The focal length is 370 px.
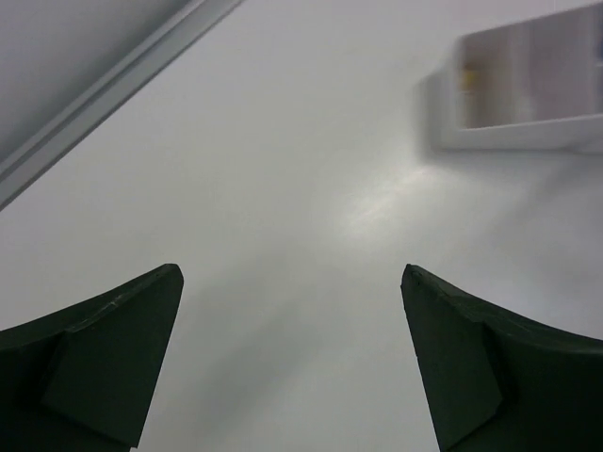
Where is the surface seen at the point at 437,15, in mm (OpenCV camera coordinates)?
(151, -244, 412)

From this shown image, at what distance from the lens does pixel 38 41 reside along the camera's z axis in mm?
374

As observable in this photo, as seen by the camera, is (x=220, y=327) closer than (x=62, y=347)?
No

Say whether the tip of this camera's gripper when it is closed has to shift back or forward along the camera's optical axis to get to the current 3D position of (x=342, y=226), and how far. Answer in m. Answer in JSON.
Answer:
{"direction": "forward", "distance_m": 0.257}

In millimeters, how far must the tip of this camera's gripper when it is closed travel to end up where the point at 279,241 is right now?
261

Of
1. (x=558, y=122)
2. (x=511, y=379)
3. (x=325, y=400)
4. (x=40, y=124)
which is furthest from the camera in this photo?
(x=40, y=124)

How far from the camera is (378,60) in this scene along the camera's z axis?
1.355 feet

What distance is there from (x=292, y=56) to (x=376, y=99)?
0.108 metres

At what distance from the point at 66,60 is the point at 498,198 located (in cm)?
50.5

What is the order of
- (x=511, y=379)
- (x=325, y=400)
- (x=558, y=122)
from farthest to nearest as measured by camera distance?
(x=325, y=400)
(x=558, y=122)
(x=511, y=379)

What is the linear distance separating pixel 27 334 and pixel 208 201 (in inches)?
13.57

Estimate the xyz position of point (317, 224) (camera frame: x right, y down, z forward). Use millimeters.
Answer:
(14, -7, 408)

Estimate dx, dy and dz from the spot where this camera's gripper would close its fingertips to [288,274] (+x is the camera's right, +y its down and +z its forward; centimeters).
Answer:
(-1.1, 3.1, 25.8)

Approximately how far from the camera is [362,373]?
0.398m

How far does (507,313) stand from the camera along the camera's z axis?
93 mm

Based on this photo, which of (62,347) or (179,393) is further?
(179,393)

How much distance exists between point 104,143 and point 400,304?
38.5 centimetres

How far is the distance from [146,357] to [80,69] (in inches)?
17.43

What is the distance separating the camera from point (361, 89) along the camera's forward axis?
413mm

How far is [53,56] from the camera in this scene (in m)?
0.396

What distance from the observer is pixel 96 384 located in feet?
0.296

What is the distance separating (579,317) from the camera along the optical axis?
1.279 feet

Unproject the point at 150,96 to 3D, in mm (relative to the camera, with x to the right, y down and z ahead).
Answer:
(-179, -157, 426)

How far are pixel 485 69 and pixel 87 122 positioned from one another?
445 millimetres

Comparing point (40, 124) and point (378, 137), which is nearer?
point (378, 137)

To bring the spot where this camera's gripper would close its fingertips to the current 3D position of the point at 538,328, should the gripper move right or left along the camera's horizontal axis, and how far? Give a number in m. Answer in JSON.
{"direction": "right", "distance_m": 0.059}

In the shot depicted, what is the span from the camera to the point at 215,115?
0.420 metres
